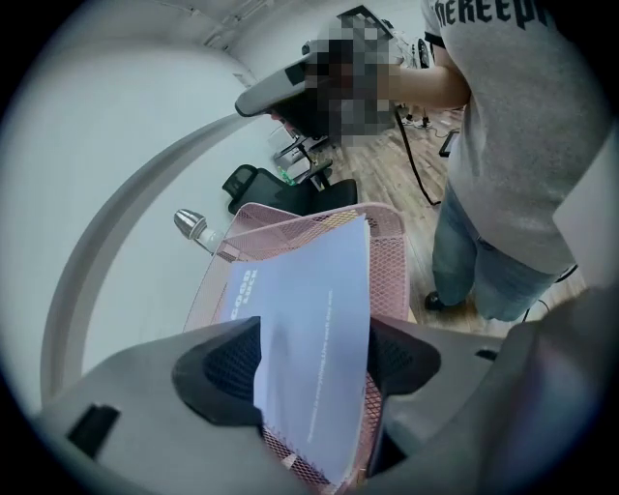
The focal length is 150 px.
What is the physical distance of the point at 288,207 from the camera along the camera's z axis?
1226 mm

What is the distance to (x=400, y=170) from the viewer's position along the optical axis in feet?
4.650

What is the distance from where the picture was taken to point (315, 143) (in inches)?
123.73

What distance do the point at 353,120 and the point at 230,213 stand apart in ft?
4.104

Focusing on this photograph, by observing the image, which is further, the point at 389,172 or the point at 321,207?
the point at 389,172

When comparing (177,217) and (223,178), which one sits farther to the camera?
(223,178)

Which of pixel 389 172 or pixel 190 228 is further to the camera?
pixel 389 172

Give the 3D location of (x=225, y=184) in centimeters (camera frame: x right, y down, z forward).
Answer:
(-67.9, -49.6, 102.3)

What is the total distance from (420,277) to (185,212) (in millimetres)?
1221

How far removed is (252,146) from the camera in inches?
65.34

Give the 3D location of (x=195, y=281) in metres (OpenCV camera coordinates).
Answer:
(-0.718, 0.225, 0.763)

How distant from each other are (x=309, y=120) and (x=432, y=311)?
1.107m

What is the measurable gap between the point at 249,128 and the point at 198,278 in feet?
6.972

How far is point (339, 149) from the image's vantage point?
2550 mm

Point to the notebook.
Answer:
(309, 329)

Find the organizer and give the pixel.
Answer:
[387,261]

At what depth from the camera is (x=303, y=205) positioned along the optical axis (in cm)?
129.2

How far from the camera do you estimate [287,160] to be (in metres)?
2.502

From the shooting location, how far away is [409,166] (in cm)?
137.1
